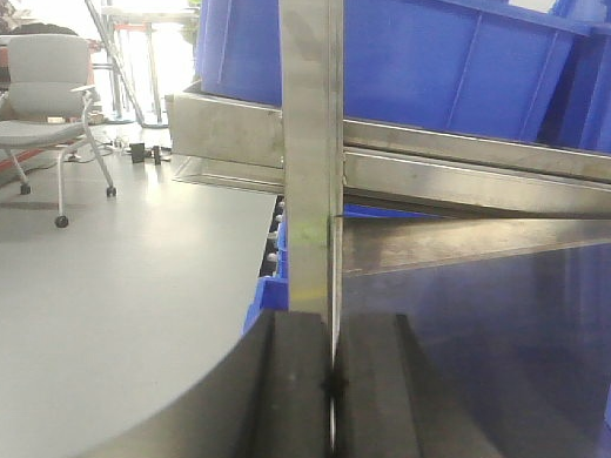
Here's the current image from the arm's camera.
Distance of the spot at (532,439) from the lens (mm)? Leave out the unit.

304

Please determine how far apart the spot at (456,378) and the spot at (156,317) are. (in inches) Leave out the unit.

64.0

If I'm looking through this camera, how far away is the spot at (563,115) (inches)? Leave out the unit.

29.8

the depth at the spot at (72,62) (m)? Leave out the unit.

2.851

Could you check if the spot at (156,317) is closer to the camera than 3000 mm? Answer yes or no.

Yes

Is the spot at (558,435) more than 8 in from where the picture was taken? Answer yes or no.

Yes

